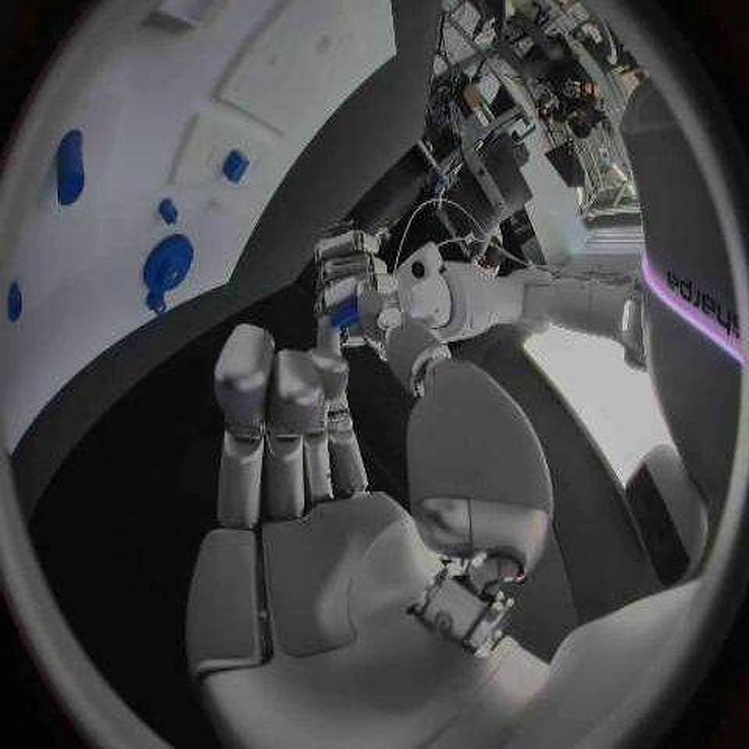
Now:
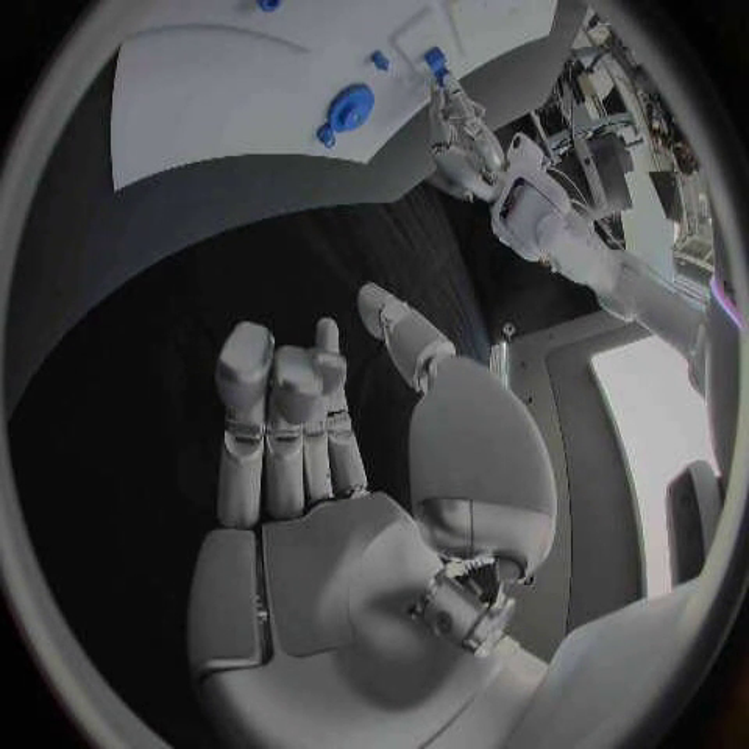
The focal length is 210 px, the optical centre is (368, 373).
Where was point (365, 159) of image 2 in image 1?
[225, 280]
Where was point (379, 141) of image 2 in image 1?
[232, 258]
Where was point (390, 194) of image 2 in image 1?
[280, 282]
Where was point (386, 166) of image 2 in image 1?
[258, 268]
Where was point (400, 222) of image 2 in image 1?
[312, 288]
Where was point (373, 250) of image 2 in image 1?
[286, 329]
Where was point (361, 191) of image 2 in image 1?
[241, 298]
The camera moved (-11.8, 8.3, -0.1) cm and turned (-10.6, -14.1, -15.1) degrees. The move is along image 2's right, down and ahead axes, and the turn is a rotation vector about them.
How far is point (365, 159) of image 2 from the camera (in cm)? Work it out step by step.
Same point in image 1: (225, 280)
Lens distortion: too large to triangulate
Estimated depth ≈ 32.5 cm
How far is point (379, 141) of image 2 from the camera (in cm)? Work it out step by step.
Same point in image 1: (232, 258)
Lens distortion: too large to triangulate
Estimated depth ≈ 28.4 cm
